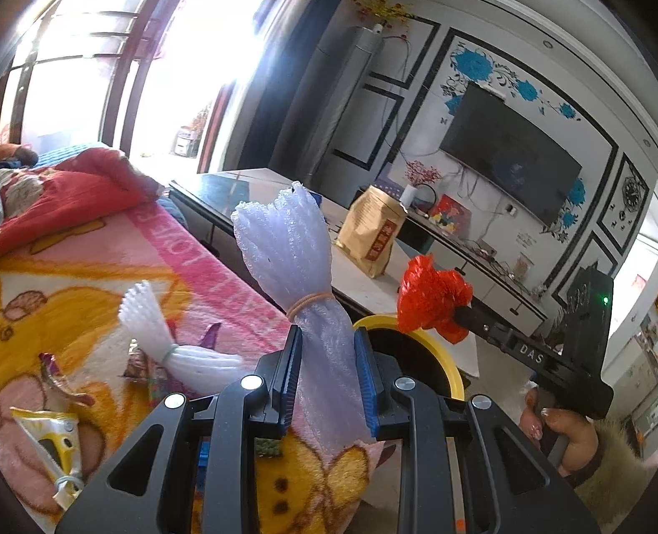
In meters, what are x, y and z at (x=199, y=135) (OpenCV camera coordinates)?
(-1.412, -1.449, 2.274)

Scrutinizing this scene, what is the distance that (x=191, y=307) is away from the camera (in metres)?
0.286

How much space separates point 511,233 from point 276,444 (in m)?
2.407

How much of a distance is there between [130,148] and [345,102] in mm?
1681

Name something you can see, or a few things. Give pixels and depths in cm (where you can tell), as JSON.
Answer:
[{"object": "yellow wrapper", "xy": [50, 435]}, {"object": "cartoon blanket", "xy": [196, 265], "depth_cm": 34.9}]

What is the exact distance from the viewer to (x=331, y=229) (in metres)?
1.027

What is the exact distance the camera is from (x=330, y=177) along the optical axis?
2442 mm

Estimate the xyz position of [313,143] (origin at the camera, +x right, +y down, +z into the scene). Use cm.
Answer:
(-13.5, -107.4, 204.4)

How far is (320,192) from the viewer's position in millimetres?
2511

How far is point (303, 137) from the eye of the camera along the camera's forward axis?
2.022 metres

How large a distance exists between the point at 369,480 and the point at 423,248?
1.875m

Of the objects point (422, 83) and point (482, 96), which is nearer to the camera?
point (482, 96)

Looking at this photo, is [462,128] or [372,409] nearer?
[372,409]

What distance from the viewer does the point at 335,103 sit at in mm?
1851

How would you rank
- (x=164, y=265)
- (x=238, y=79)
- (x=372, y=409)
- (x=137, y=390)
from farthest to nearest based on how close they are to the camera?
(x=238, y=79), (x=164, y=265), (x=137, y=390), (x=372, y=409)

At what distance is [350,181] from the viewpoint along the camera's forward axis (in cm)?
237.4

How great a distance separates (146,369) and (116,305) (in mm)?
109

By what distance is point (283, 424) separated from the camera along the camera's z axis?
0.210ft
